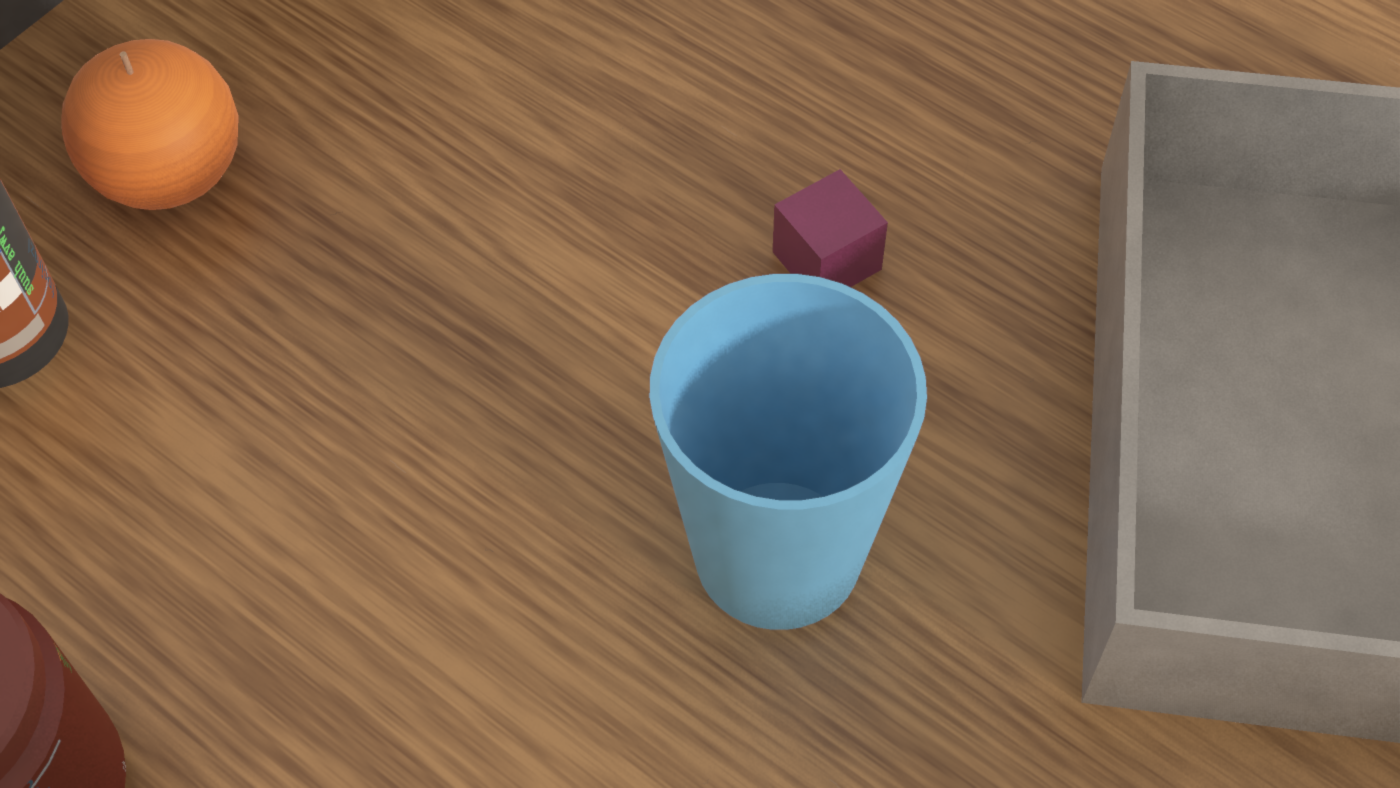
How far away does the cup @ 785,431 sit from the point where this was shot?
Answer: 25.8 inches
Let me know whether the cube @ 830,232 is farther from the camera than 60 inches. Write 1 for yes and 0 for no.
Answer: 0
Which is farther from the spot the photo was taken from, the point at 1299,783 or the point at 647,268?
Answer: the point at 647,268
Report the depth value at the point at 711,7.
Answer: 31.8 inches
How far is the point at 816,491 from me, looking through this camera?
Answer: 26.7 inches
